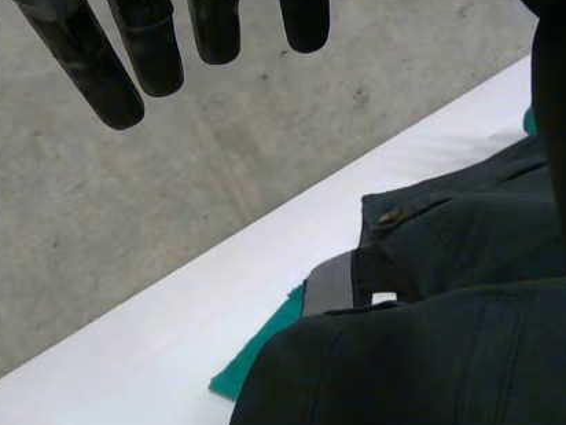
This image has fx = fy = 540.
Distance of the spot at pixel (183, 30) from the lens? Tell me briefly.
About 0.633m.

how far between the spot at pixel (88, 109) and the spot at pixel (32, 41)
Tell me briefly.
Around 0.082m, point to point.

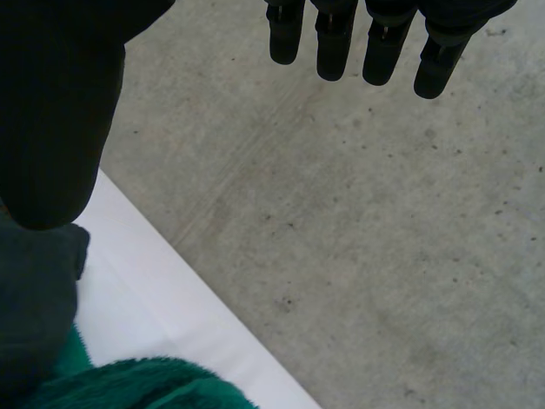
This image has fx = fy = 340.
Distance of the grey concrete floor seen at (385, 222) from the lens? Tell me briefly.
About 0.496m.

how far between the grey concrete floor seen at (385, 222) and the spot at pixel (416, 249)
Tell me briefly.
Around 0.056m, point to point.

